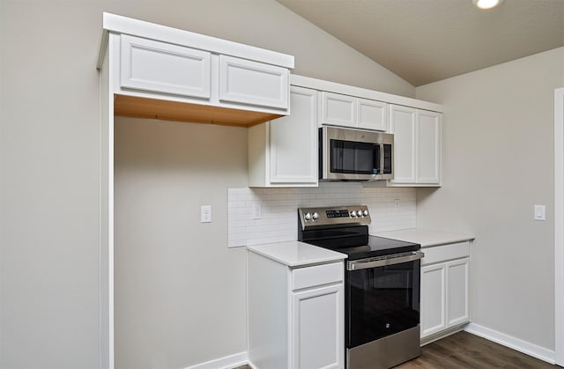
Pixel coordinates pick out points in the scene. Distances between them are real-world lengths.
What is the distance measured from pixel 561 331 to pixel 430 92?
2.30m

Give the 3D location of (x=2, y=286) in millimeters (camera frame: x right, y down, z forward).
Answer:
(-1485, 543, 1848)

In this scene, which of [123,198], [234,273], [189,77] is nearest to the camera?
[189,77]

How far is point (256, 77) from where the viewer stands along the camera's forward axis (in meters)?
1.96

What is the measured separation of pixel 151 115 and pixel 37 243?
970 mm

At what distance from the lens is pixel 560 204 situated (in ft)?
8.54

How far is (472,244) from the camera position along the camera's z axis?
3148 mm

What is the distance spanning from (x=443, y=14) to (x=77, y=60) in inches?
96.6

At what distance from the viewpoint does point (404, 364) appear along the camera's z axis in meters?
2.62

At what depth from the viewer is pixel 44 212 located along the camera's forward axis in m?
1.94

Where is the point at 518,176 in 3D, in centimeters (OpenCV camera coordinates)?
(194, -6, 285)

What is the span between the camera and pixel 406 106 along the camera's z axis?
309cm

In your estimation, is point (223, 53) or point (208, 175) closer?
point (223, 53)

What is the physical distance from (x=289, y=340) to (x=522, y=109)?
8.39 feet

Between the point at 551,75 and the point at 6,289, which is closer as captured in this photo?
the point at 6,289

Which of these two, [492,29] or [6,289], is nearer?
[6,289]

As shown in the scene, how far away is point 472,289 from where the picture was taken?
10.3ft

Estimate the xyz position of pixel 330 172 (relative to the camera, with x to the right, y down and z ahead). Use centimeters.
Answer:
(36, -9, 258)

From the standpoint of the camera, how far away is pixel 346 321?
2318 mm

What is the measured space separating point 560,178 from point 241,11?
2.68 meters

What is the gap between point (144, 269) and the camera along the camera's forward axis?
226cm

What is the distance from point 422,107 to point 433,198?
92 centimetres

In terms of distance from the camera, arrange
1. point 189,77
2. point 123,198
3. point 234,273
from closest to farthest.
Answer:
point 189,77 → point 123,198 → point 234,273
